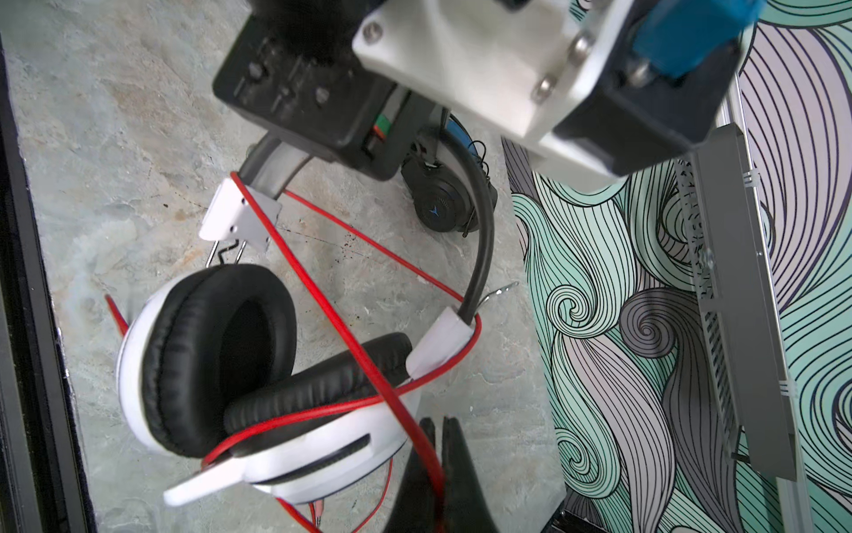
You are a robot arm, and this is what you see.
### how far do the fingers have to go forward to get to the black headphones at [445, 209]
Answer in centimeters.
About 39.5 cm.

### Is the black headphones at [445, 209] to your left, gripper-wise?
Nope.

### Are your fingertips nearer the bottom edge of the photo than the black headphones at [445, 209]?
Yep.

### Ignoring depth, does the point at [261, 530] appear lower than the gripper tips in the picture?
Yep.

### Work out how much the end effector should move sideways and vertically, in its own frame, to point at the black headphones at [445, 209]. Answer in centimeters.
1.7 cm to the right, 5.6 cm down.

